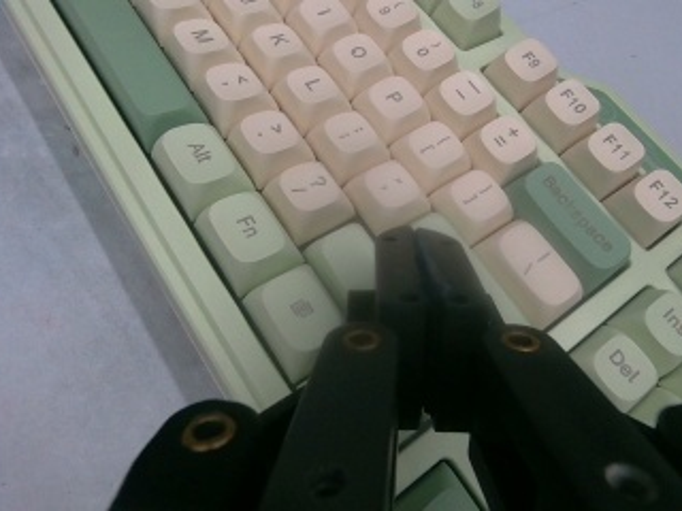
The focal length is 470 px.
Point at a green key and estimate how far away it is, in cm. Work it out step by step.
Position in the image: (555, 205)
Edges: (526, 175), (614, 273)
Apparent size = √((614 − 526)² + (273 − 175)²) = 132 px
Physical size ≈ 3.4 cm
Distance = focal length × physical size ÷ apparent size = 470 × 3.4 ÷ 132 = 12.1 cm
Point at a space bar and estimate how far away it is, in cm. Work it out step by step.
Position in the image: (150, 92)
Edges: (100, 79), (157, 45)
Apparent size = √((157 − 100)² + (79 − 45)²) = 66 px
Physical size ≈ 1.8 cm
Distance = focal length × physical size ÷ apparent size = 470 × 1.8 ÷ 66 = 12.8 cm
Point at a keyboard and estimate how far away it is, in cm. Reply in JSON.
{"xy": [293, 124], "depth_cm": 12.3}
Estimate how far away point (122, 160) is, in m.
0.116
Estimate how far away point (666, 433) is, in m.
0.059
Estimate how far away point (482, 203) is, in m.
0.123
